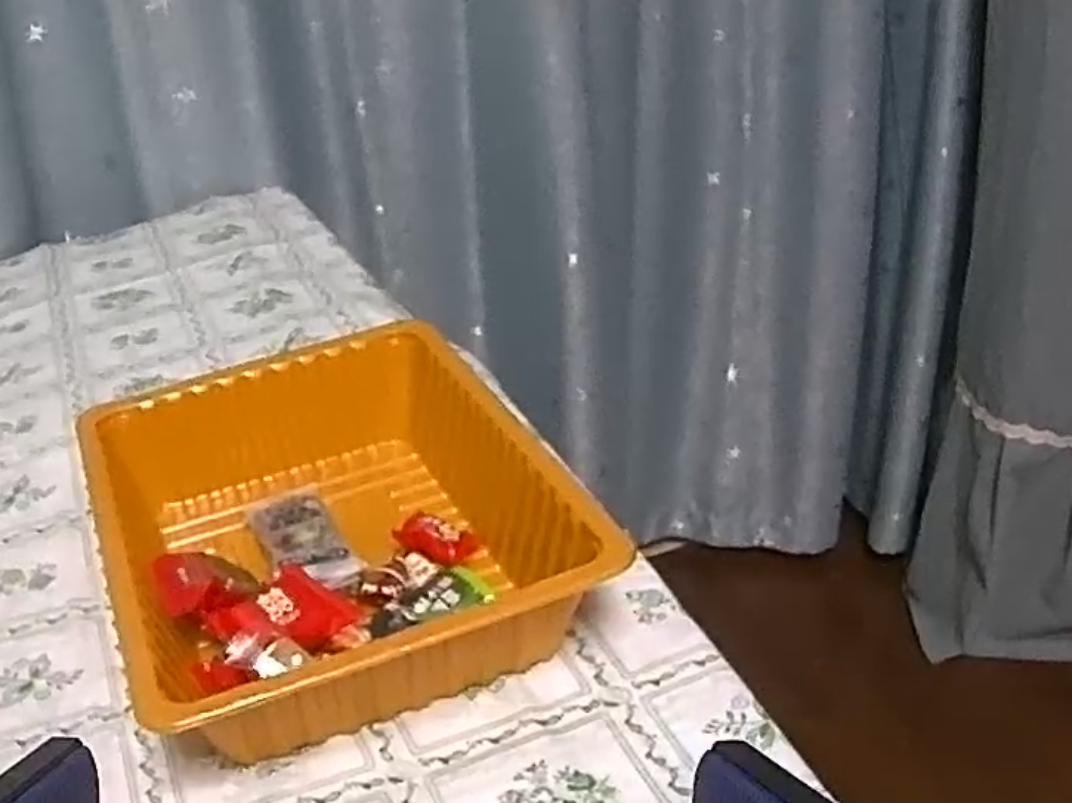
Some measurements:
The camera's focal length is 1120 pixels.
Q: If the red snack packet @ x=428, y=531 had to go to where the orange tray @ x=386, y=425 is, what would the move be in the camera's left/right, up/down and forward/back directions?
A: 2.1 cm to the left; 6.0 cm up; 10.5 cm forward
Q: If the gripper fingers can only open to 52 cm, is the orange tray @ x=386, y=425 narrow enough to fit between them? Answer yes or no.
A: yes
